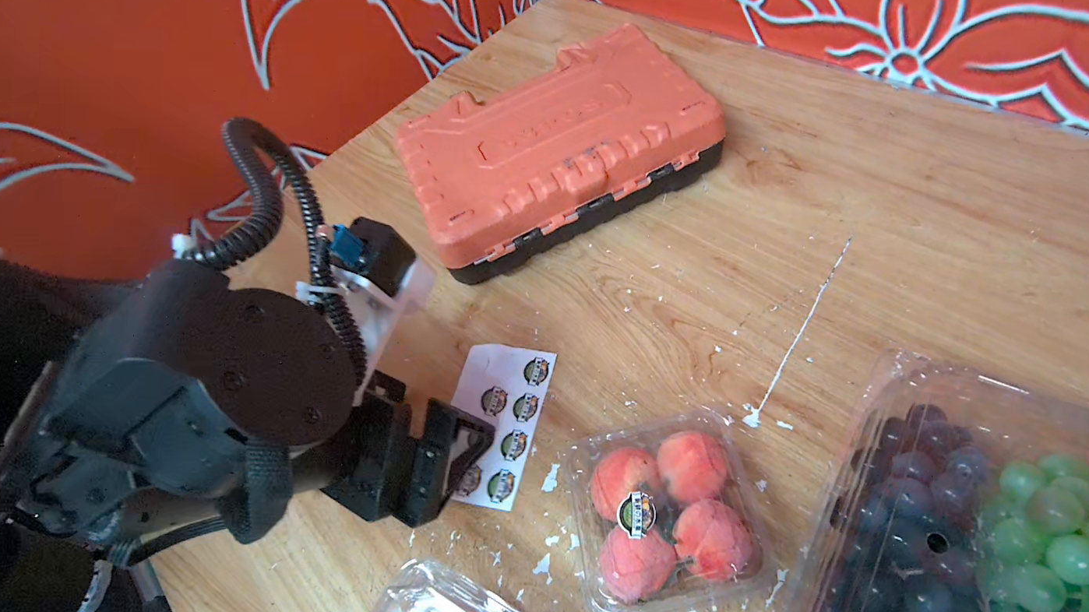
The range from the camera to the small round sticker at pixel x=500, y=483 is 0.362 meters.
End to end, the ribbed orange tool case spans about 0.260 meters.
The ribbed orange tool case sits 0.444 meters from the camera.
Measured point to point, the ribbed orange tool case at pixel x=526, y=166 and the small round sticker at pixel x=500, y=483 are 0.250 meters apart.
